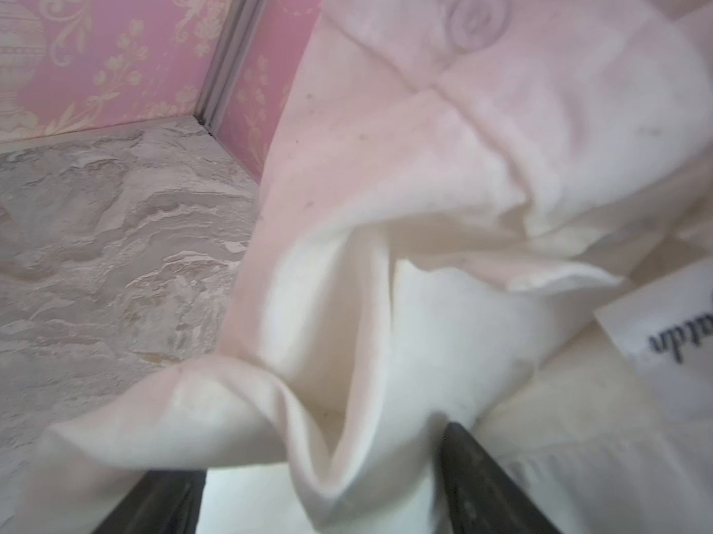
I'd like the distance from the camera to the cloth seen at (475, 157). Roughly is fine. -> 3in.
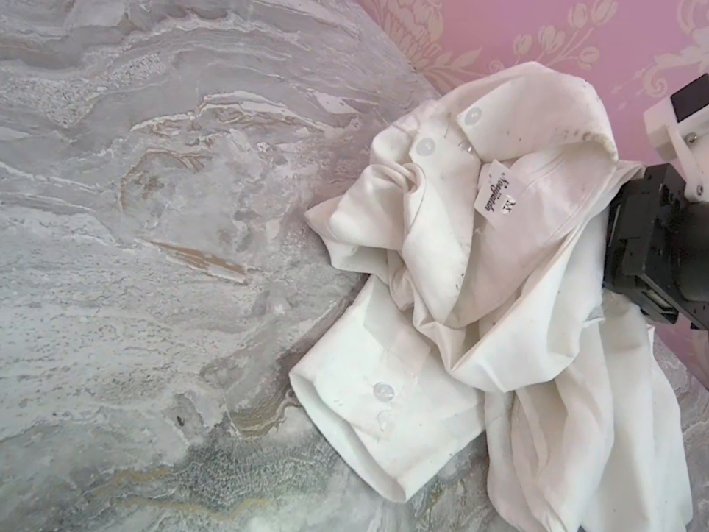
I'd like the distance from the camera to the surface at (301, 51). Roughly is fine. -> 17in.
